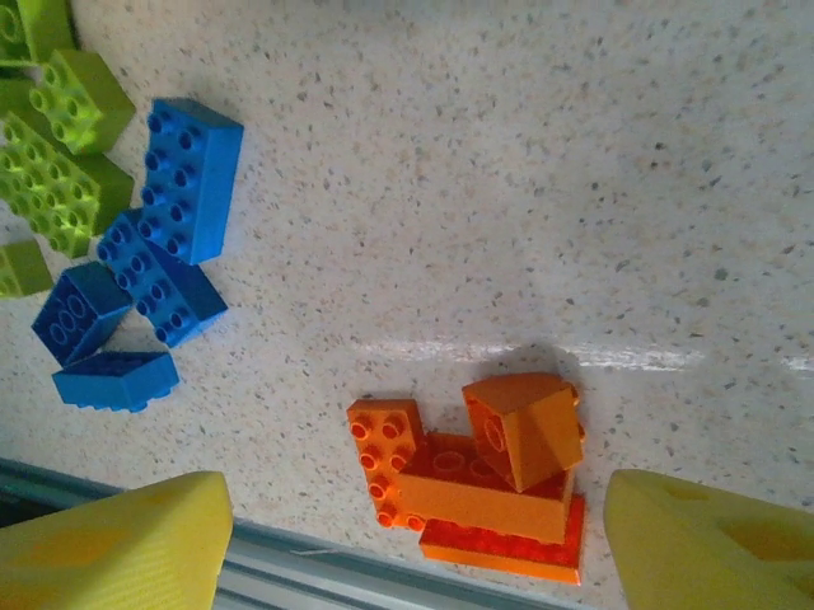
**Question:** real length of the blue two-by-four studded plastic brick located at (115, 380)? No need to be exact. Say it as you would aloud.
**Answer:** seven centimetres

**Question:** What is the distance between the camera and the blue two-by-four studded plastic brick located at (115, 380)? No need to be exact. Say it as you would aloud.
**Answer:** twenty-six centimetres

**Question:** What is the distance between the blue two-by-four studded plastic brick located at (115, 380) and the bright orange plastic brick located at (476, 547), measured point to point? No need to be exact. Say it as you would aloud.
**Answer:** twenty centimetres

